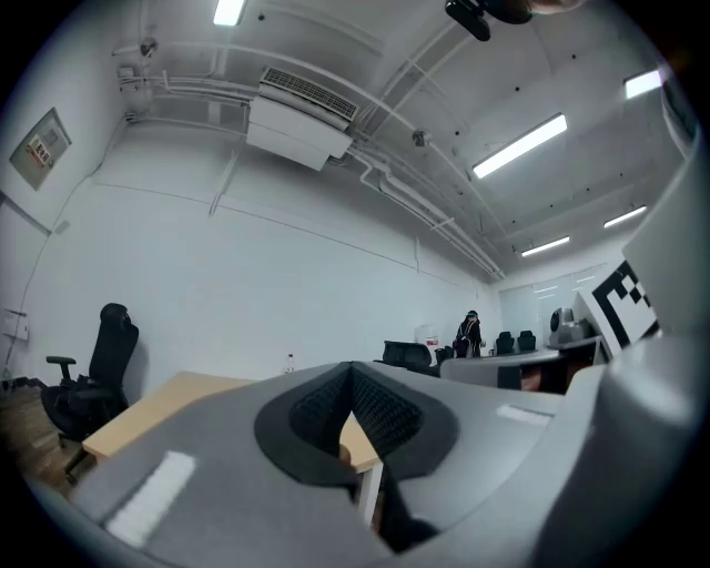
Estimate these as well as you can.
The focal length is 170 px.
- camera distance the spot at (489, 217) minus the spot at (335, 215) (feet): 6
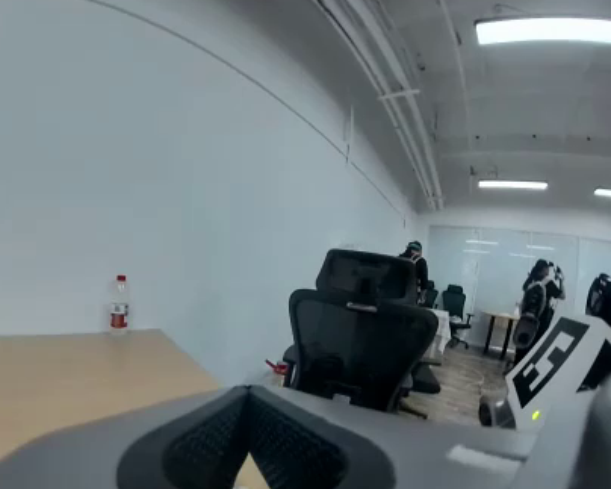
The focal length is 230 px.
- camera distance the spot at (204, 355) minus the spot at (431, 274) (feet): -15
